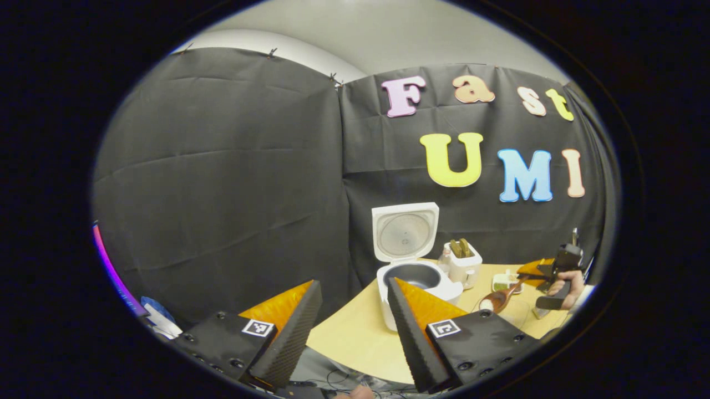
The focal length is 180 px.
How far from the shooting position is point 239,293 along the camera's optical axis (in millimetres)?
613

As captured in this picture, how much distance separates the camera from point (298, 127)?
94.1 cm

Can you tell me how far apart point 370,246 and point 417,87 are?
4.390 feet

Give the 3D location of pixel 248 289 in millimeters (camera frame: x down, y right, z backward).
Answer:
(477, -518, -654)

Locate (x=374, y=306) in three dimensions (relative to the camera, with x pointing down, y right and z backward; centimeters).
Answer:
(50.7, 8.5, -64.8)

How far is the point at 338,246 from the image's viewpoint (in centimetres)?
116.7

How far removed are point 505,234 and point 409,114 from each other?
104.9 cm

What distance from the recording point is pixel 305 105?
975 mm

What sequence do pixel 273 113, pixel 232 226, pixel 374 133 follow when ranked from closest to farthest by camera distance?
pixel 232 226 → pixel 273 113 → pixel 374 133

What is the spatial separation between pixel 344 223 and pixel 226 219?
782 mm

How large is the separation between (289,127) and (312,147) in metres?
0.207

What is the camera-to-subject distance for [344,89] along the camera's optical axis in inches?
48.29

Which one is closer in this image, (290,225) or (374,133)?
(290,225)

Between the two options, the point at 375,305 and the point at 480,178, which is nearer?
the point at 375,305

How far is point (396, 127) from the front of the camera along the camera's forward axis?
1044mm

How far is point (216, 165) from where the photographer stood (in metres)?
0.576

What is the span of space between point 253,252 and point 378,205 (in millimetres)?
822

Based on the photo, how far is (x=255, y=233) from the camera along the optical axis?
73.0cm

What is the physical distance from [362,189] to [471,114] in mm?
934

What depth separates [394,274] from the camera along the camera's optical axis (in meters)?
0.676

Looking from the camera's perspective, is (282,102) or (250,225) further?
(282,102)

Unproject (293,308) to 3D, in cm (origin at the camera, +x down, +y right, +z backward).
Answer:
(8.0, -4.1, -9.5)

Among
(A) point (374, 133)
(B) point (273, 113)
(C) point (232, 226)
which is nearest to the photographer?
(C) point (232, 226)
